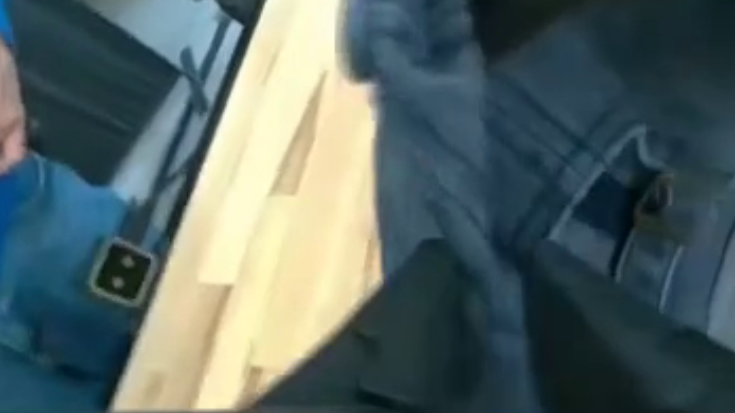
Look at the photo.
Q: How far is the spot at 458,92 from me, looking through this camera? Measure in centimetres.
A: 11
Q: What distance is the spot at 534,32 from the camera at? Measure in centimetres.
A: 12
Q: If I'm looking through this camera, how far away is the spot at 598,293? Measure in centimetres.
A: 8
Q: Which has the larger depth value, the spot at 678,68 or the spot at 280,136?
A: spot at 280,136
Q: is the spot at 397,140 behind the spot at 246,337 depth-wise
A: no
